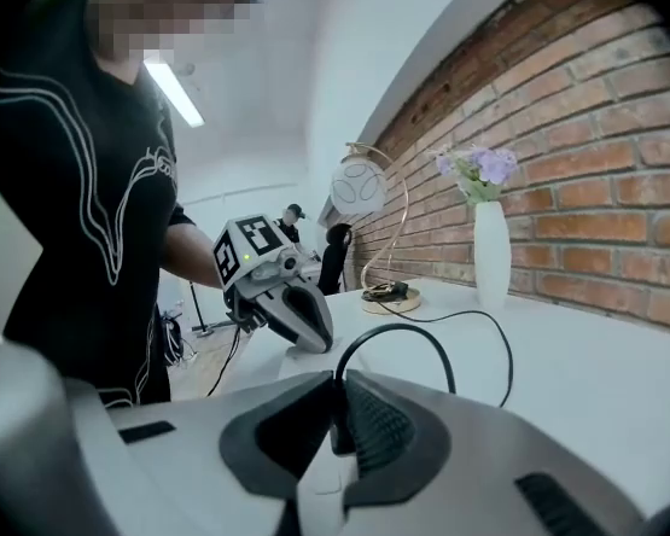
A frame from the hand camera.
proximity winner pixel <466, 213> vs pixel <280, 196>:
Pixel <466, 213>
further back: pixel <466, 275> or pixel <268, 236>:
Pixel <466, 275>
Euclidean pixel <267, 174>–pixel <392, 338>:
3237 millimetres
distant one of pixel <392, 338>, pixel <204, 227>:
Pixel <204, 227>
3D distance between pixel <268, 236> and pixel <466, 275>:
545 millimetres
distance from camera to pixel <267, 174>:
2771 millimetres
